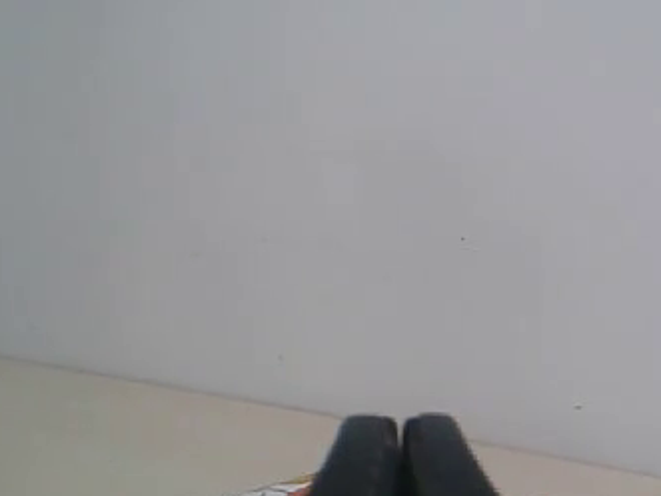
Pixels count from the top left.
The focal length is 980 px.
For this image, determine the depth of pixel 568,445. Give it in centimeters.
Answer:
75.0 cm
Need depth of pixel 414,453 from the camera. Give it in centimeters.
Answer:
10.5 cm
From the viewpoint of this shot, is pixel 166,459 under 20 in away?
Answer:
no
